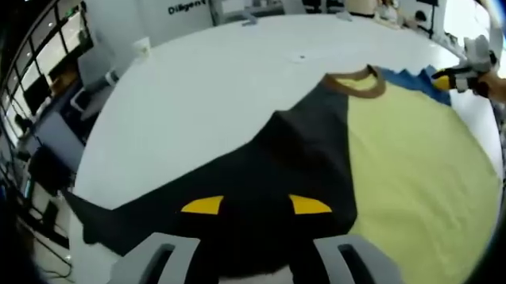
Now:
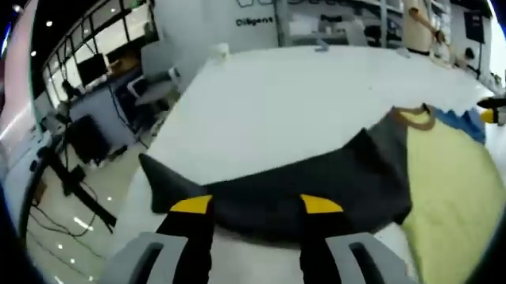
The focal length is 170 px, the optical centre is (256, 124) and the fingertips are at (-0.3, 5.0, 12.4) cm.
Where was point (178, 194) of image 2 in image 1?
[89, 224]
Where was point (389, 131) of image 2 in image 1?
[321, 106]
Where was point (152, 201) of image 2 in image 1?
[83, 234]
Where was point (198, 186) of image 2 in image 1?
[108, 211]
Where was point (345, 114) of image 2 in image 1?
[265, 93]
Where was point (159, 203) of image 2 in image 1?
[87, 234]
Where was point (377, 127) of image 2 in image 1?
[301, 105]
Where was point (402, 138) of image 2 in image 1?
[340, 112]
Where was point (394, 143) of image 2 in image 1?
[328, 122]
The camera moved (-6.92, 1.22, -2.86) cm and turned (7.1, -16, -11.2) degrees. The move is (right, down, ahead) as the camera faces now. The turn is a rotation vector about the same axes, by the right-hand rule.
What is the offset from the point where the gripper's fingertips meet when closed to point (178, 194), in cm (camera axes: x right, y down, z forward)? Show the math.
Match in image 1: (89, 224)
Lens distortion: too large to triangulate
Depth by eye ≈ 15.3 cm
Right of the camera ≈ -8.2 cm
Down from the camera ≈ 7.4 cm
Offset = (right, down, depth) - fingertips = (-8.2, 7.4, 15.3) - (-0.3, 5.0, 12.4) = (-7.9, 2.4, 2.9) cm
Would the fingertips close on that exact spot? no
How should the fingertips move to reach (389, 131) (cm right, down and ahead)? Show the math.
Match in image 1: (321, 106)
Lens distortion: too large to triangulate
Depth by eye ≈ 20.8 cm
Right of the camera ≈ 21.0 cm
Down from the camera ≈ 1.1 cm
Offset = (right, down, depth) - fingertips = (21.0, 1.1, 20.8) - (-0.3, 5.0, 12.4) = (21.3, -3.9, 8.4) cm
Would the fingertips close on that exact spot? no
